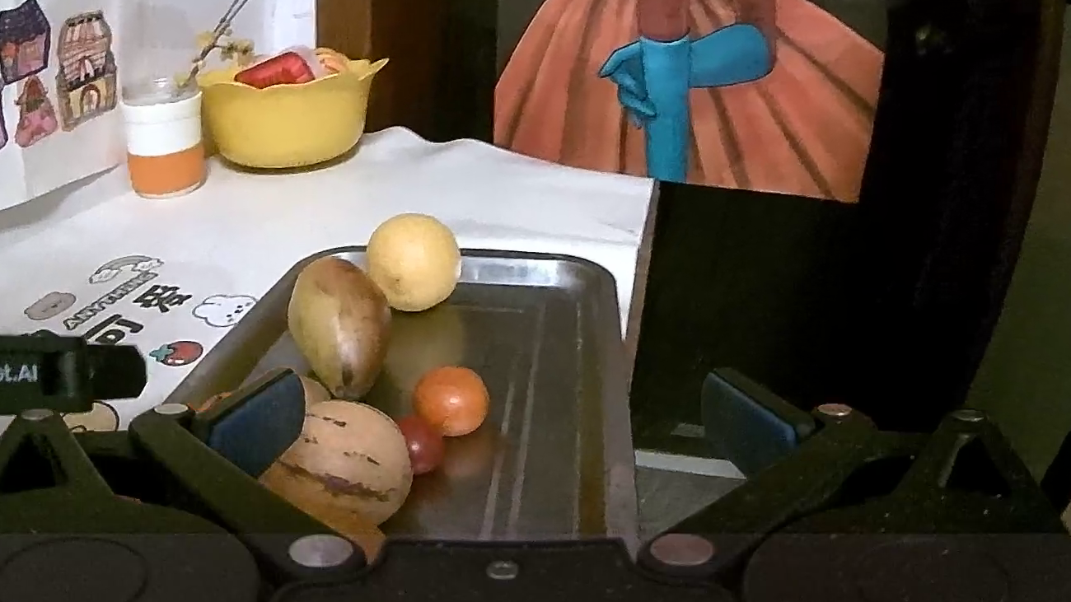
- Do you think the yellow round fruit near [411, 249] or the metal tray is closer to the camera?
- The metal tray.
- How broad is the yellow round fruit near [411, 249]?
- 5.2 centimetres.
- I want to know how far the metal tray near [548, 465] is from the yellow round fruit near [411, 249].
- 14.6 centimetres.
